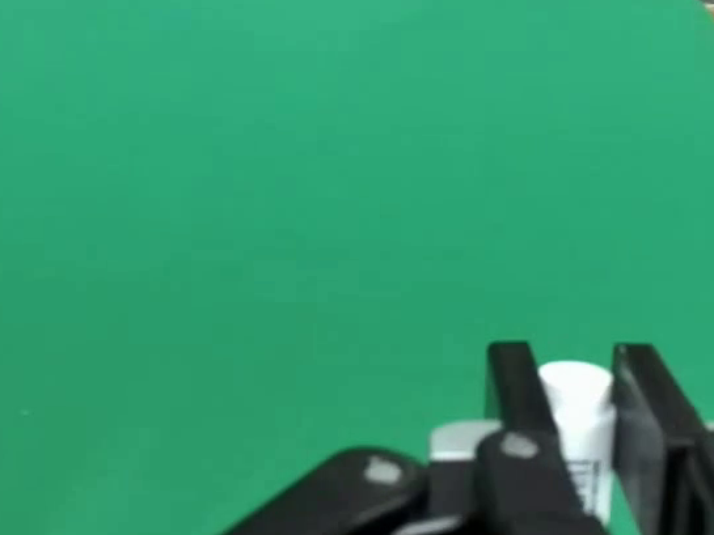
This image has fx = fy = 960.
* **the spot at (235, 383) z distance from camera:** 0.419 m
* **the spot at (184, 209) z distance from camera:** 0.480 m
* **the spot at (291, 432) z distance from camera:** 0.409 m
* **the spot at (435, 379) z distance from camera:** 0.446 m
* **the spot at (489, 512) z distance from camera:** 0.111 m
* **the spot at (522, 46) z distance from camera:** 0.655 m
